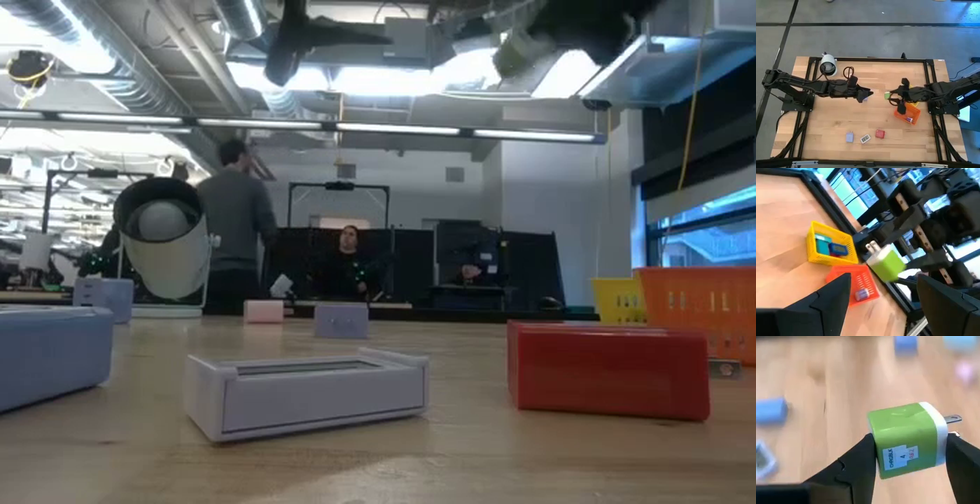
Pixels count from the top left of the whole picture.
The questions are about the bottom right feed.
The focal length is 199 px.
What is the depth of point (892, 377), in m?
0.479
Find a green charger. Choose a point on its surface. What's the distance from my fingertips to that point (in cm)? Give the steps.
Where the fingertips would meet: pixel (913, 443), depth ~ 10.9 cm
Green charger: pixel (910, 443), depth ~ 9.7 cm
Forward = object depth - fingertip depth = 9.7 - 10.9 = -1.2 cm
Right of the fingertips ~ -0.3 cm
Down from the fingertips ~ -0.2 cm
Total distance = sqrt(forward**2 + right**2 + down**2) = sqrt((-1.2)**2 + (-0.3)**2 + (-0.2)**2) = 1.3 cm
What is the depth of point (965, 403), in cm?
43.7
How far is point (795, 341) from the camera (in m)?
0.556
